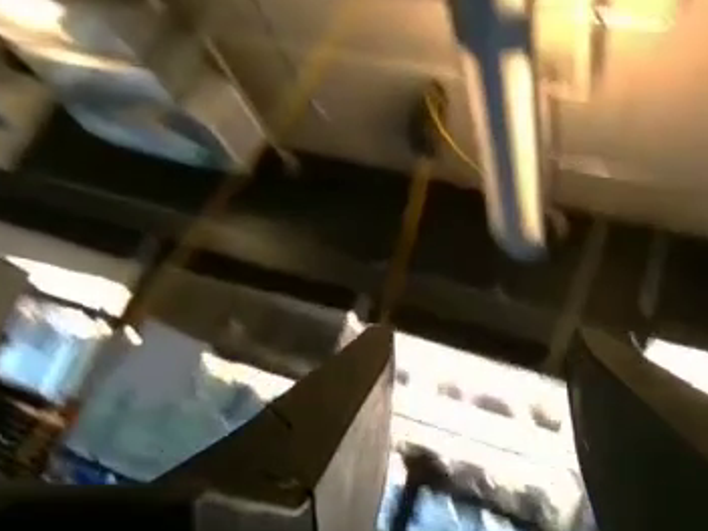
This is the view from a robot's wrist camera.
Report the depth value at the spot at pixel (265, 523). 45 mm.
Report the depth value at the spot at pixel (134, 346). 3111 mm.
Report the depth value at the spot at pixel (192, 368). 3043 mm.
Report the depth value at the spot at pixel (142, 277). 3193 mm.
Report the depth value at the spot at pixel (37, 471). 2238 mm.
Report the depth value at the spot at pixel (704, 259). 2178 mm.
